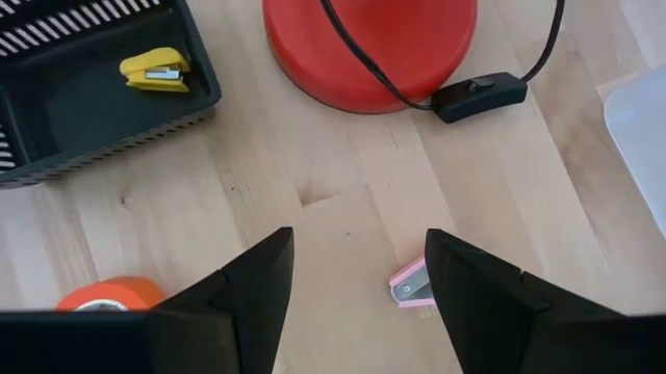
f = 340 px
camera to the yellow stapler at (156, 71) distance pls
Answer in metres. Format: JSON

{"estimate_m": 0.217}

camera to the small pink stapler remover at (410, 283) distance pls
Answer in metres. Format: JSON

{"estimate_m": 0.225}

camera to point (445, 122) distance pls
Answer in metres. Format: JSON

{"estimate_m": 0.225}

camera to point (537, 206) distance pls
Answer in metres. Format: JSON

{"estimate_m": 0.239}

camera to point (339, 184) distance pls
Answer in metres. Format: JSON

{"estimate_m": 0.233}

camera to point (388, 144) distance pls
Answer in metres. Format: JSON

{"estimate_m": 0.238}

